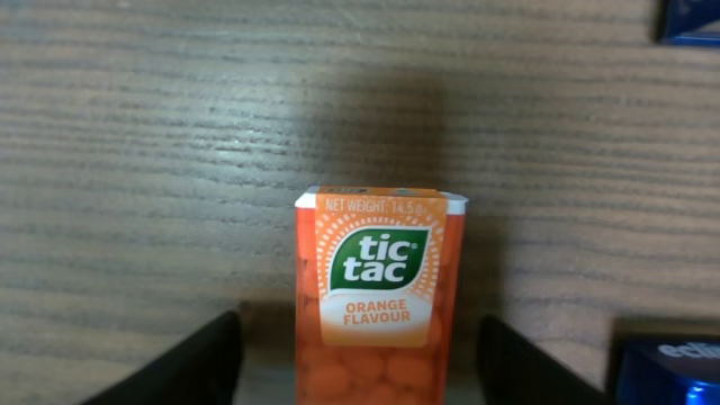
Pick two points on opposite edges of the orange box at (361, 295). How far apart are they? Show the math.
Physical size: about 3.2 cm
Endpoints: (296, 295), (453, 295)
Size in the image = 453 - 296 = 157 px
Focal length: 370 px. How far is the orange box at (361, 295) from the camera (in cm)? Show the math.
Depth = focal length * physical size / size in the image = 370 * 3.2 / 157 = 7.5 cm
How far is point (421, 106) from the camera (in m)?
0.090
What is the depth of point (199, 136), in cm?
8.9
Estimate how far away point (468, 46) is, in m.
0.088
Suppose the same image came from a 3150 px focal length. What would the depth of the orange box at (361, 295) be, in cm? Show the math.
Depth = focal length * physical size / size in the image = 3150 * 3.2 / 157 = 64.2 cm
